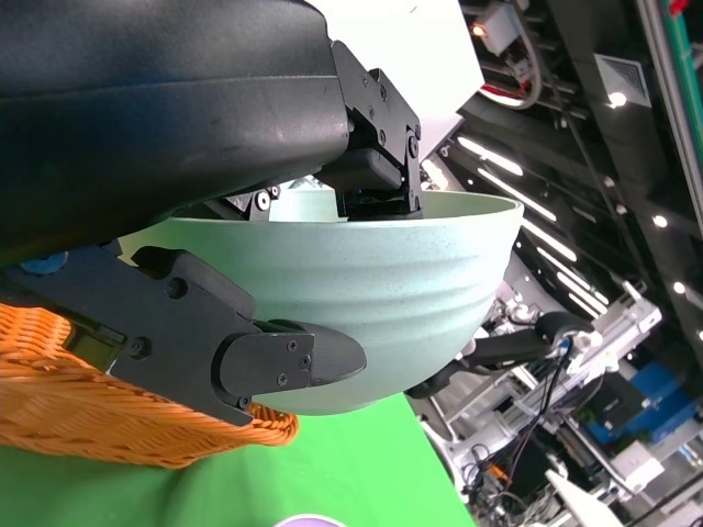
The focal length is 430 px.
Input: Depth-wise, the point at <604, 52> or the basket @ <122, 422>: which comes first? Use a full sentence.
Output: Depth-wise, of the point at <604, 52> and the basket @ <122, 422>, the nearer is the basket @ <122, 422>.
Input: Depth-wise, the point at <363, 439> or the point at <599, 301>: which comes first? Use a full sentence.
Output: Depth-wise, of the point at <363, 439> and the point at <599, 301>, the nearer is the point at <363, 439>.
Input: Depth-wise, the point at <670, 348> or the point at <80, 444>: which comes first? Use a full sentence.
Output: Depth-wise, of the point at <670, 348> and the point at <80, 444>, the nearer is the point at <80, 444>.
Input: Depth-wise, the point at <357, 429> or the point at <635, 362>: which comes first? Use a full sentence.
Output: Depth-wise, of the point at <357, 429> and the point at <635, 362>, the nearer is the point at <357, 429>.
